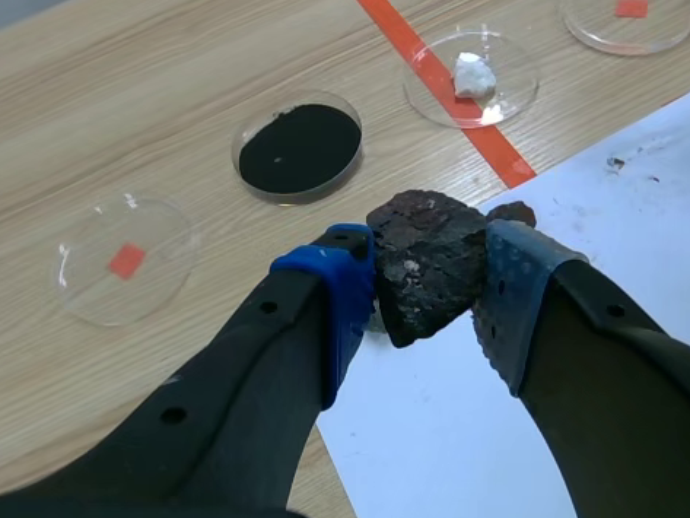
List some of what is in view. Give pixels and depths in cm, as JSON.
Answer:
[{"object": "dark rock", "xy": [415, 253], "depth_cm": 12.0}, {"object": "empty dish", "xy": [120, 259], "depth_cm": 37.2}]

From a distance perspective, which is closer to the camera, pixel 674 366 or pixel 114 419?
pixel 674 366

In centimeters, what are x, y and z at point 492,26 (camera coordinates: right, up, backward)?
(10.8, 17.0, -41.2)

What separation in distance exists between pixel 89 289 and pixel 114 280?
0.65 inches

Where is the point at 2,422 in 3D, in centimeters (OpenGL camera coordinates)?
(-19.3, -9.2, -33.1)

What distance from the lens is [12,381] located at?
1.124 feet

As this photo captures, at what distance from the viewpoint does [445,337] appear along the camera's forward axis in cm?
30.5

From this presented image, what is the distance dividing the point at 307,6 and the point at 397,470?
0.362m

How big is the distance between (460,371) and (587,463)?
201 mm

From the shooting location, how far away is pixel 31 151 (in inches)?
17.20

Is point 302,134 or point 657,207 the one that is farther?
point 302,134

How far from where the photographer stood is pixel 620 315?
0.292ft

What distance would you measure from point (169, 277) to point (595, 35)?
1.083 ft

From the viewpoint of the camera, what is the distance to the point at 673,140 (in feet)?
1.103

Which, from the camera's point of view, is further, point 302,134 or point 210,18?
point 210,18

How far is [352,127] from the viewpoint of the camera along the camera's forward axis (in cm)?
38.4

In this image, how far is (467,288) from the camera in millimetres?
121

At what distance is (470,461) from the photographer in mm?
273
